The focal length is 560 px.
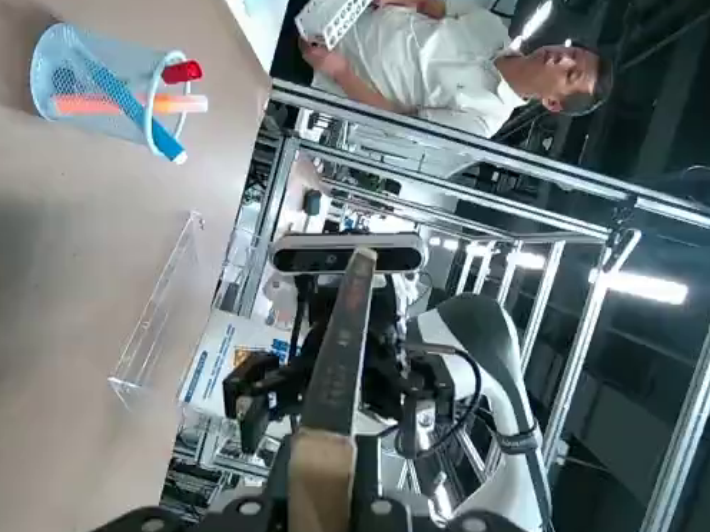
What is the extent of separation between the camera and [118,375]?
816mm

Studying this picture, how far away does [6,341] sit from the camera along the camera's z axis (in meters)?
0.507

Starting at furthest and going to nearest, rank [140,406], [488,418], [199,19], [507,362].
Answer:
[140,406]
[199,19]
[488,418]
[507,362]

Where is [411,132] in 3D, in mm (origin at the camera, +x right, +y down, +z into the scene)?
(123, -290, 1215)

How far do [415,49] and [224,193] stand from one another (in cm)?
92.1

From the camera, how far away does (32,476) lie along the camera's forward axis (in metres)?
0.628

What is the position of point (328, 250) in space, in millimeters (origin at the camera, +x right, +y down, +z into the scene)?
(-19, -11, 410)

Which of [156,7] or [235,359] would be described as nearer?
[156,7]

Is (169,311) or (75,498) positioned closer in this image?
(75,498)

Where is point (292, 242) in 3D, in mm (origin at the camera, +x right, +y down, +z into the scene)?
(-47, -18, 421)

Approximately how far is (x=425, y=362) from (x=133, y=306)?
1.691 ft

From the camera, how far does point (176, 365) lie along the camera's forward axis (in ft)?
3.732

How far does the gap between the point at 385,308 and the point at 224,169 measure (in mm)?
764

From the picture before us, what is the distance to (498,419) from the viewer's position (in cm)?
61.9

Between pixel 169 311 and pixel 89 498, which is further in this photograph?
pixel 169 311

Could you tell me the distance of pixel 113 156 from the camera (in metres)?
0.621

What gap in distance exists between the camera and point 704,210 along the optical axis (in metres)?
1.187

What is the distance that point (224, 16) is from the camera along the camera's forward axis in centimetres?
85.3

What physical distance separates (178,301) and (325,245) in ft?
2.249

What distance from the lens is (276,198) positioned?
1.873m

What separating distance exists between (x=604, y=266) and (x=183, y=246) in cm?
97.2

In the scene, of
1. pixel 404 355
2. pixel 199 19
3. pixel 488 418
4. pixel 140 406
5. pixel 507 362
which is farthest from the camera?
pixel 140 406

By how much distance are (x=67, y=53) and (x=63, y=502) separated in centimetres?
58.8
